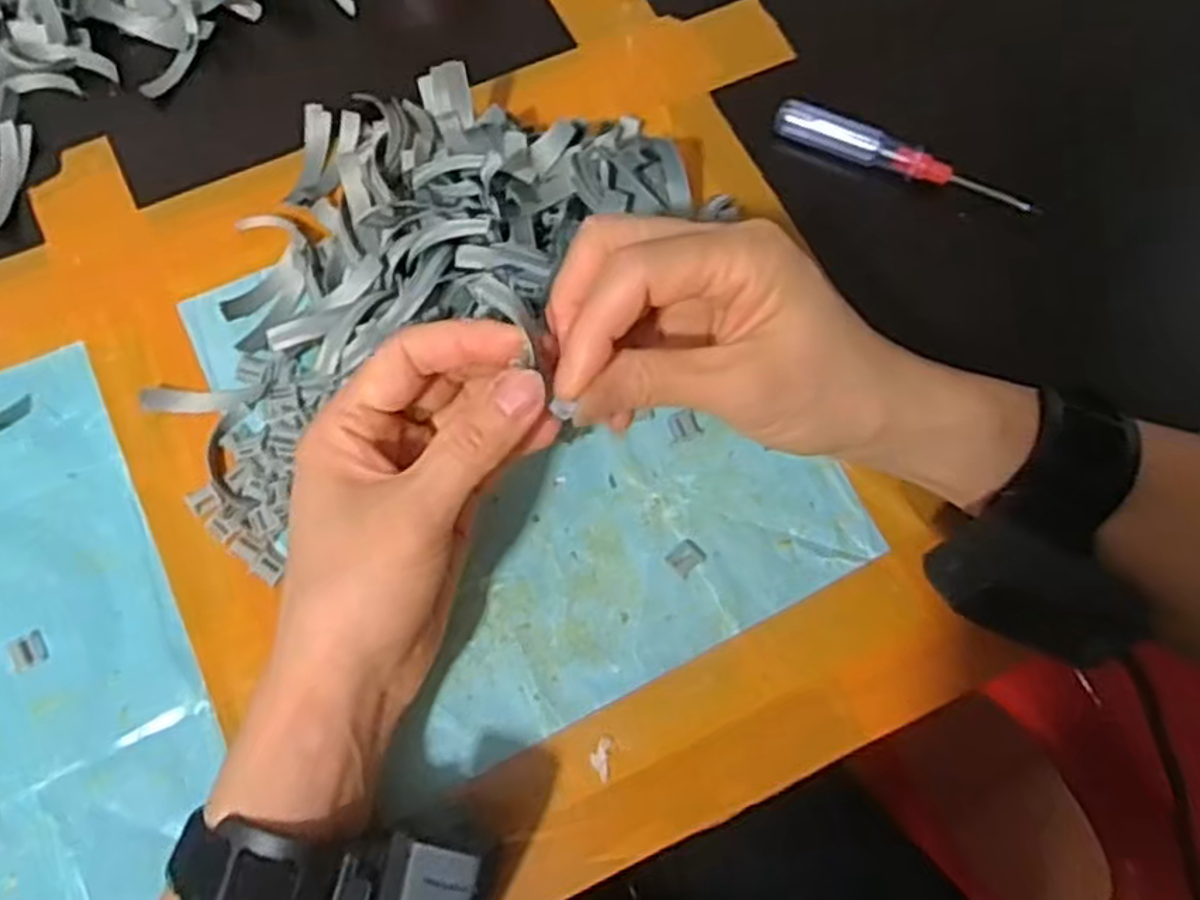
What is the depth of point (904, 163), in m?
0.414
